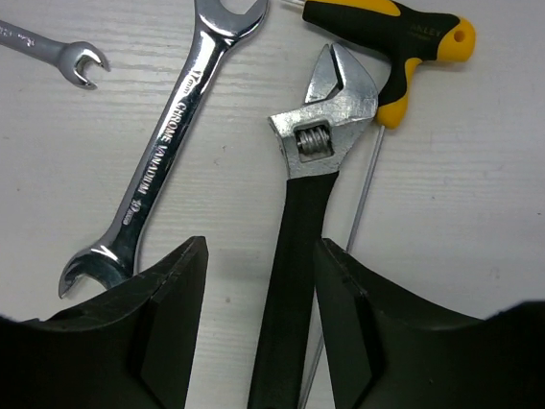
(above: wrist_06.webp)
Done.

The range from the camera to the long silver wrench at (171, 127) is 17.6 centimetres.
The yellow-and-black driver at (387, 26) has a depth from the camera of 16.4 centimetres.
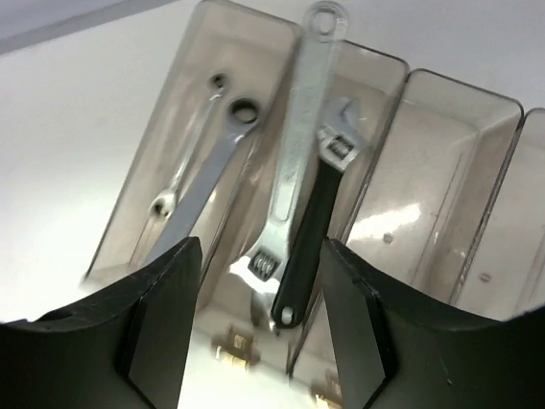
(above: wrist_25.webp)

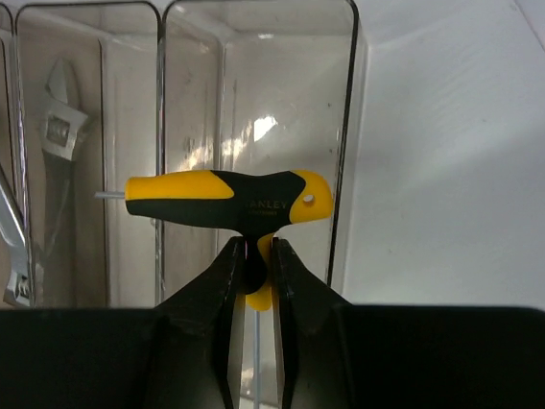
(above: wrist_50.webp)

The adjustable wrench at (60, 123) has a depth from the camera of 22.8 centimetres.
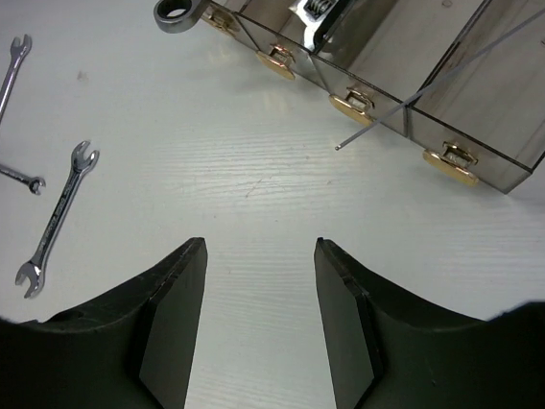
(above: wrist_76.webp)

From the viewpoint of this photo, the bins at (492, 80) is 28.3 centimetres away.
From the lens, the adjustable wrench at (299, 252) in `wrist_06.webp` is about 17.8 centimetres away.
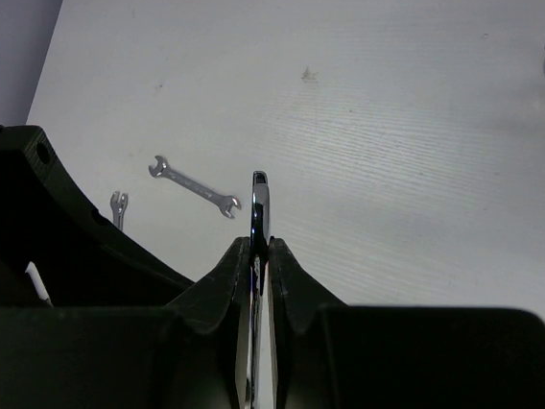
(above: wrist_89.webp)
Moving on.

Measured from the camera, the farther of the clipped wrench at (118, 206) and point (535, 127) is the clipped wrench at (118, 206).
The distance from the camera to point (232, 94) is 38.4 centimetres.
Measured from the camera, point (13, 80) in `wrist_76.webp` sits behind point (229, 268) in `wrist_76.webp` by 14.7 centimetres.
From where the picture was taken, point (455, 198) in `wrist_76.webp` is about 27.9 centimetres away.
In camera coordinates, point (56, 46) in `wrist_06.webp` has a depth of 17.4 centimetres.
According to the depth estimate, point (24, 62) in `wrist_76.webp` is 47.9 centimetres from the camera.
